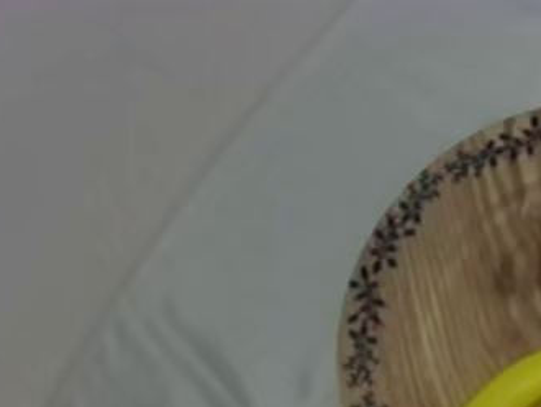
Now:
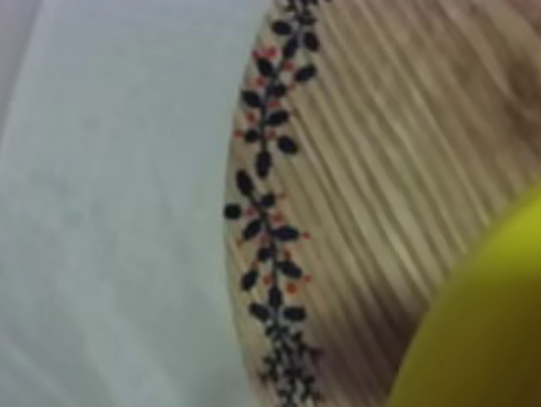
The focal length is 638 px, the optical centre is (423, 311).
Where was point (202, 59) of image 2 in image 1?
[356, 204]
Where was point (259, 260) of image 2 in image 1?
[361, 311]
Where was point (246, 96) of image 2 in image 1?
[377, 232]
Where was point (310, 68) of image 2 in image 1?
[413, 230]
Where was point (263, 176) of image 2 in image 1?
[374, 273]
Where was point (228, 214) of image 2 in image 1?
[351, 284]
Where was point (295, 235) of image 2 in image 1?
[383, 305]
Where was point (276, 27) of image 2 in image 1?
[401, 204]
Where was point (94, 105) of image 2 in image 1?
[281, 201]
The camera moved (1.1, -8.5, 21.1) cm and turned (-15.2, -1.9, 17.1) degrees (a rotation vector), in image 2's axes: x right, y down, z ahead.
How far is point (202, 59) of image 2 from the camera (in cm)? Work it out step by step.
In image 1: (356, 204)
Lens distortion: too large to triangulate
Depth: about 22.1 cm
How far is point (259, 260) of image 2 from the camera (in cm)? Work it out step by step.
In image 1: (361, 311)
Lens distortion: small
Corrected for the turn = (361, 311) rotated by (15.2, 1.9, -17.1) degrees = (358, 156)
Disparity in y = 156 - 260 = -104 px
Pixels from centre = 156 - 311 = -155 px
Depth = (focal length * move down - pixels from centre * move ahead) / disparity = (638 * (-8.5) - (-155) * 21.1) / (-104) = (-5423 - (-3270.5)) / (-104) = -2152.5 / (-104) = 20.7 cm
